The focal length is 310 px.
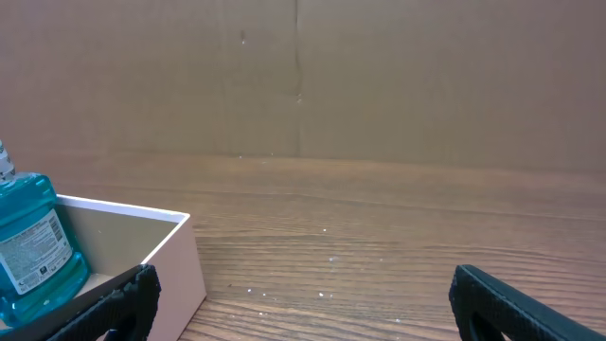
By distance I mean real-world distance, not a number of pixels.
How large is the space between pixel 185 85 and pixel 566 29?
0.66m

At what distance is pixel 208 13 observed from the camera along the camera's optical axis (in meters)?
0.55

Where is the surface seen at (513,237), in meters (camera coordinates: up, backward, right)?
(-0.089, -0.398, 0.279)

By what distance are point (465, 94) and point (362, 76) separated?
0.601ft

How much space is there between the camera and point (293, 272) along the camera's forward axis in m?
0.35

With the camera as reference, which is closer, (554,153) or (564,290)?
(564,290)

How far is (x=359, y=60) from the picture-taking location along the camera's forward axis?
541 mm

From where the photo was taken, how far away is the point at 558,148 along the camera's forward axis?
54.9 cm

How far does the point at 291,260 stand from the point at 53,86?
66.2 centimetres

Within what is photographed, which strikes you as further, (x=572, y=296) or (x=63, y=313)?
(x=572, y=296)

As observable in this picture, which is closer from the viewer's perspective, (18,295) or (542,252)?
(18,295)

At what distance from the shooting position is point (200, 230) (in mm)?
425

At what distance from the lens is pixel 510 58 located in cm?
50.1

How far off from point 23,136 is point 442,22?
94.3 cm

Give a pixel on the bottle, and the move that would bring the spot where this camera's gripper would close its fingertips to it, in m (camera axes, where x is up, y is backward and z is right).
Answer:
[34, 247], offset (-0.036, -0.182, -0.241)

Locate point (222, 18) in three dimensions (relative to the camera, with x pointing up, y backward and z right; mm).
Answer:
(269, -545, -140)

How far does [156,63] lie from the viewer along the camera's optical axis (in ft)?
1.97

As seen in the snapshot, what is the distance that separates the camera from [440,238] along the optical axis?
401mm
